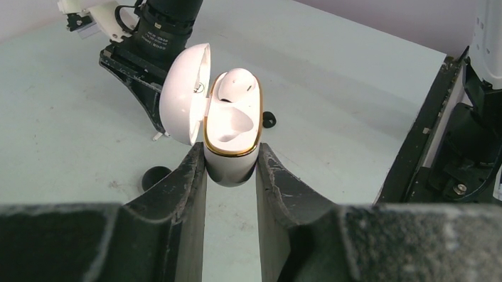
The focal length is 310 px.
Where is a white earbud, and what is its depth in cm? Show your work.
Location: (238, 82)
Endpoints: (225, 75), (244, 95)
Apparent size = √((244 - 225)² + (95 - 75)²) = 28 px
True size ≈ 1.2 cm
Distance from the camera = focal length × true size / apparent size = 310 × 1.2 / 28 = 13.3 cm
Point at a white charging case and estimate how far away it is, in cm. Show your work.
Location: (192, 106)
Endpoints: (165, 79), (258, 146)
Apparent size = √((258 - 165)² + (146 - 79)²) = 115 px
True size ≈ 4.3 cm
Distance from the camera = focal length × true size / apparent size = 310 × 4.3 / 115 = 11.6 cm
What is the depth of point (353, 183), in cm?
39.4
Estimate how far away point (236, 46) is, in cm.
60.8
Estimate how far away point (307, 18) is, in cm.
70.0
